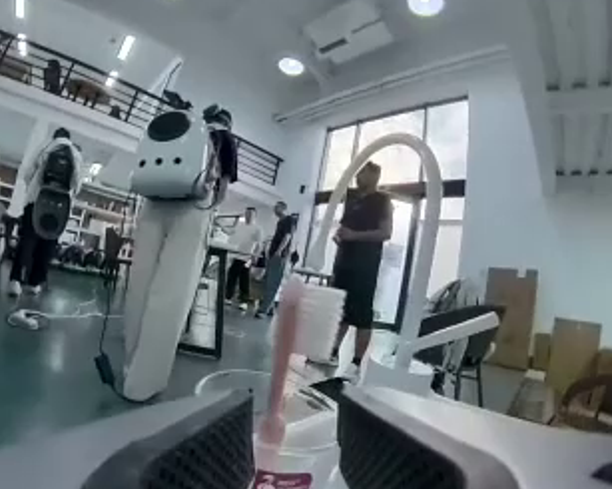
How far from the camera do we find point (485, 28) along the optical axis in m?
4.041

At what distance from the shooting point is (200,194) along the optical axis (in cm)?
113.5

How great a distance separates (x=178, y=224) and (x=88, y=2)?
660.3 cm

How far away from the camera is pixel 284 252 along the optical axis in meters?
4.404

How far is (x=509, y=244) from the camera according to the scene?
3.809 meters

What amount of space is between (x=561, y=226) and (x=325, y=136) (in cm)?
516.8

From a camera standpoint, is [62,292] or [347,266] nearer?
[347,266]

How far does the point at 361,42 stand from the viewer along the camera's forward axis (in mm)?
4805

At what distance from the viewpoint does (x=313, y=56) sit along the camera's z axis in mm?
5882

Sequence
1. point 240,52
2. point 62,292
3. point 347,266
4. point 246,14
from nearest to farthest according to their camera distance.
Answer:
point 347,266 < point 62,292 < point 246,14 < point 240,52

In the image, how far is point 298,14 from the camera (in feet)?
16.006

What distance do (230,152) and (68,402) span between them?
1.331 meters

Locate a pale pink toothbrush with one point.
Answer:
(278, 368)

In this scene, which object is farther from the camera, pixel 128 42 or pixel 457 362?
pixel 128 42

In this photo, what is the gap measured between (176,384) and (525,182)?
4786mm

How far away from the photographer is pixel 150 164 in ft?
3.436

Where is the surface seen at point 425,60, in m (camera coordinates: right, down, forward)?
(2.170, -3.328, 4.785)

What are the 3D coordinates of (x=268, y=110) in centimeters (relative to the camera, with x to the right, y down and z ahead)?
(-94.2, -336.9, 718.1)
